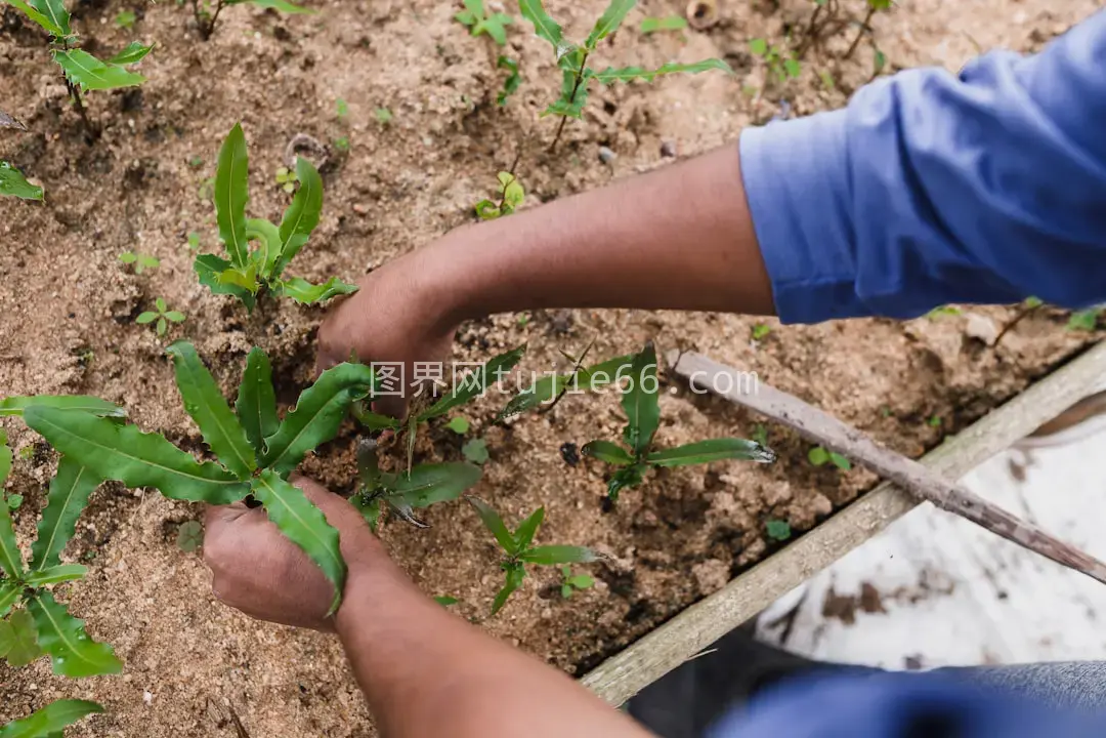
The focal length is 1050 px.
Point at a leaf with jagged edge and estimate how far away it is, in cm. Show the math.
Location: (134, 456)
Endpoints: (24, 416), (245, 496)
Apparent size = sqrt((245 - 24)**2 + (496 - 416)**2) = 235 px
True size ~ 11.7 cm
Depth = focal length * true size / apparent size = 1050 * 11.7 / 235 = 52.3 cm
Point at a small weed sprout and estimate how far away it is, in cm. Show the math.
Location: (647, 429)
Endpoints: (585, 445), (773, 460)
Apparent size = sqrt((773 - 585)**2 + (460 - 445)**2) = 189 px
True size ~ 11.7 cm
Depth = focal length * true size / apparent size = 1050 * 11.7 / 189 = 65.0 cm
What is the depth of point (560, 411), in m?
0.722
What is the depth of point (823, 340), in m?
0.782
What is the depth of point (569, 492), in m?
0.712
